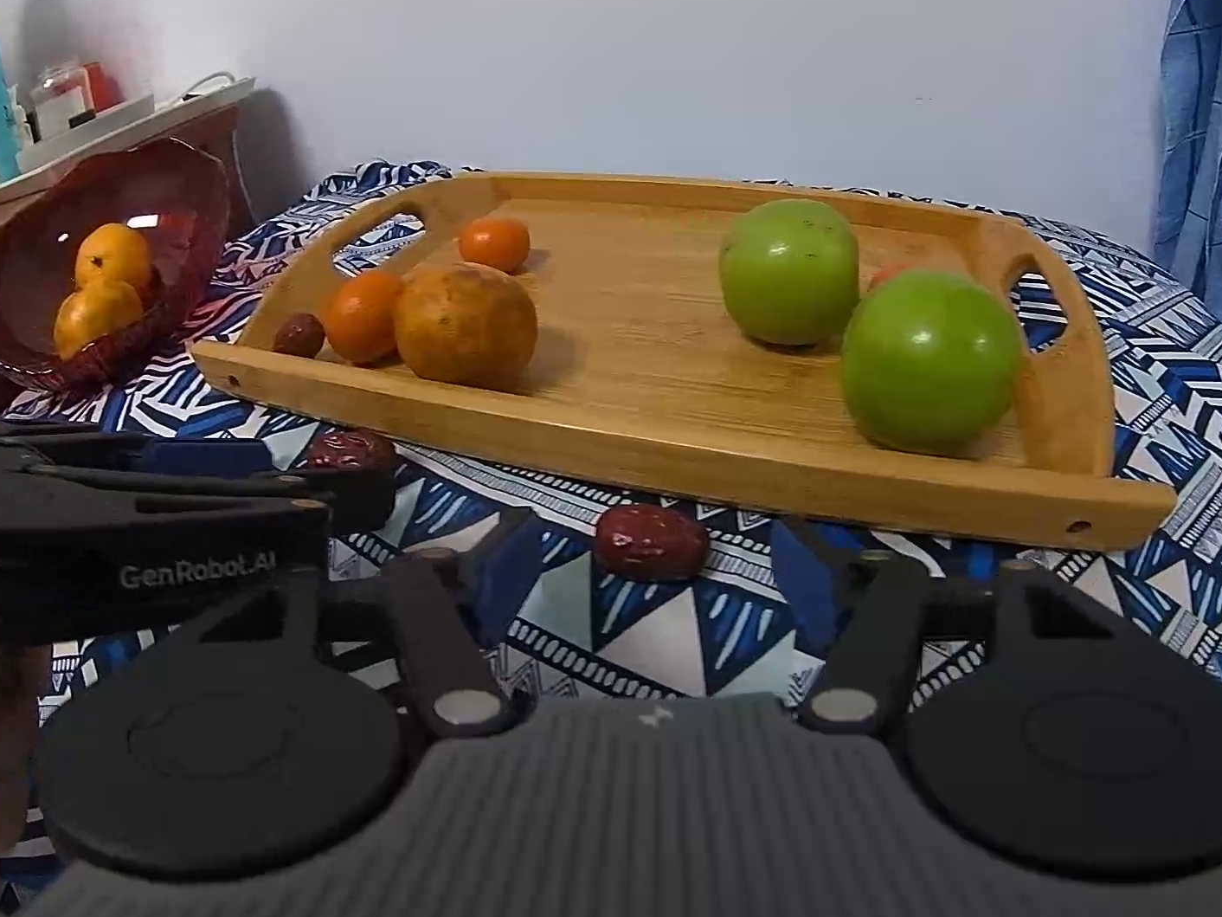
**Question:** Would panning the wrist camera slightly left bring the patterned cloth located at column 1212, row 441 nearer the image centre?
**Answer:** no

**Question:** Which half, top or bottom, does the patterned cloth located at column 1212, row 441 occupy after the frame is given a three-quarter turn clockwise?
**Answer:** top

**Question:** If the dark red date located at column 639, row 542 and the orange located at column 495, row 242 swapped places, would the dark red date end up farther from the camera than it is now?
**Answer:** yes

**Question:** Which fits the blank to make this true, closer to or farther from: 'the orange located at column 495, row 242 is ___ the camera than the dark red date'?
**Answer:** farther from

